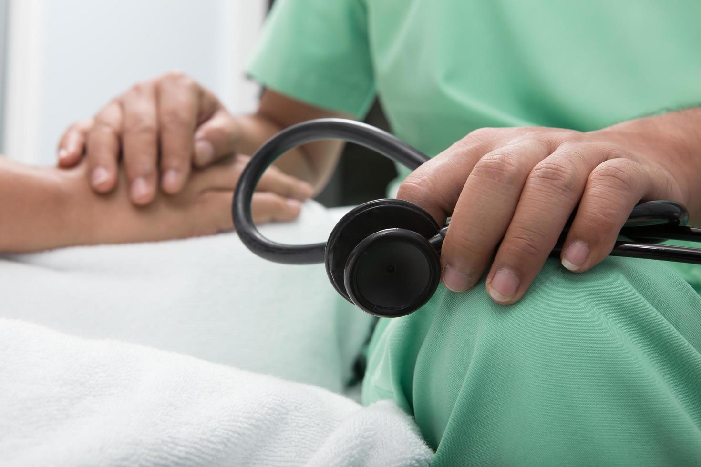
Is the breadth of the black stethoscope chest piece at pixel (385,257) smaller than 1 in? Return a boolean. False
